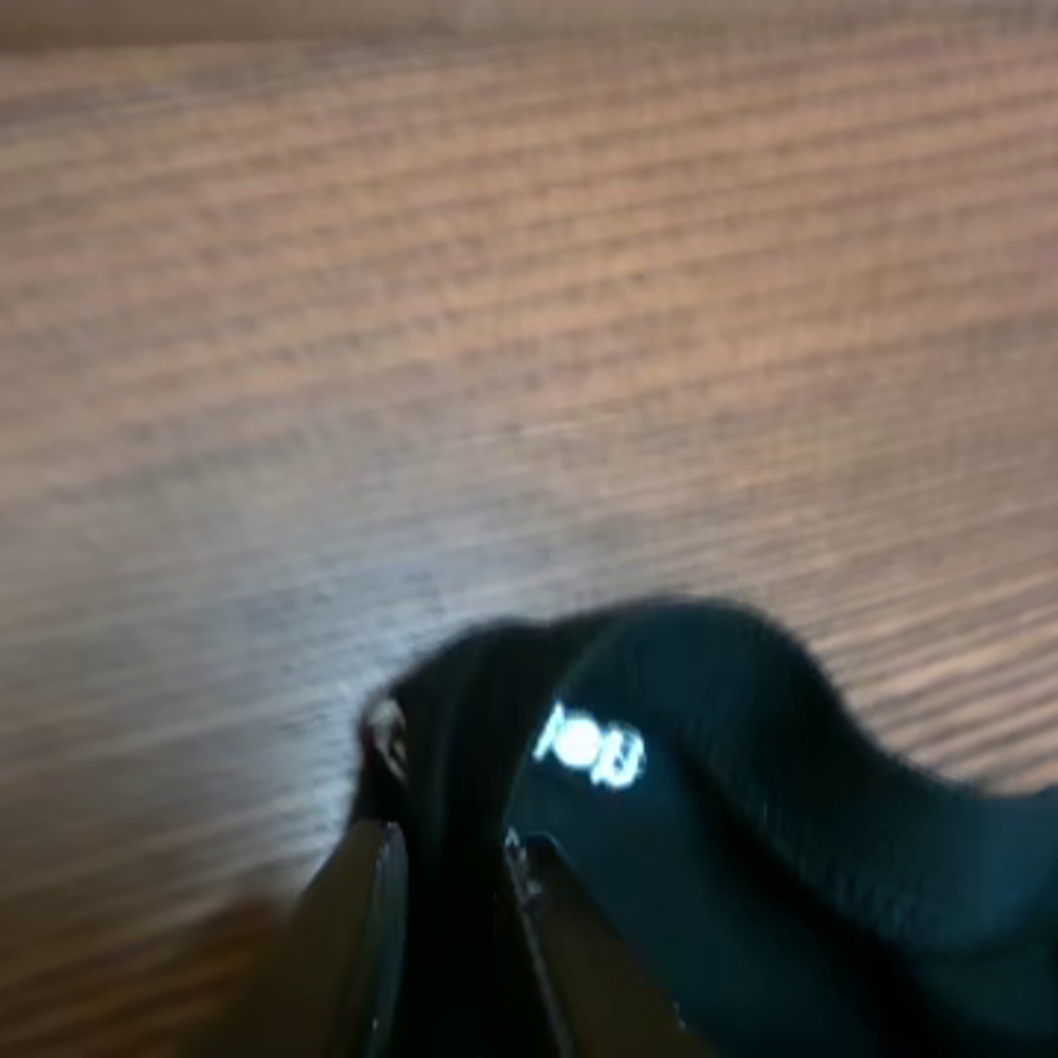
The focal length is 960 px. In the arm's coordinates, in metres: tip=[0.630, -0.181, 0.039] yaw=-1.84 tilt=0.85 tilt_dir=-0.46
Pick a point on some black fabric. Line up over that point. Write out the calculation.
Black fabric: pixel (862, 909)
Spot straight below the gripper: (390, 877)
Error right in the image ≈ 0.068 m
Error up in the image ≈ -0.004 m
Image right, in the arm's axes = (cos(yaw), sin(yaw)) = (cos(-1.84), sin(-1.84)) = (-0.266, -0.964)
Image up, in the arm's axes = (-sin(yaw), cos(yaw)) = (0.964, -0.266)
Move = error right × image right + error up × image up = 0.068 × (-0.266, -0.964) + (-0.004) × (0.964, -0.266) = (-0.022, -0.064) m
Goal = tip + move = (0.630, -0.181) + (-0.022, -0.064) = (0.608, -0.245) m
Distance to move = √((-0.022)² + (-0.064)²) = 0.068 m
Already lined up (within 0.02 m)? 0.068 ≥ 0.02, so no
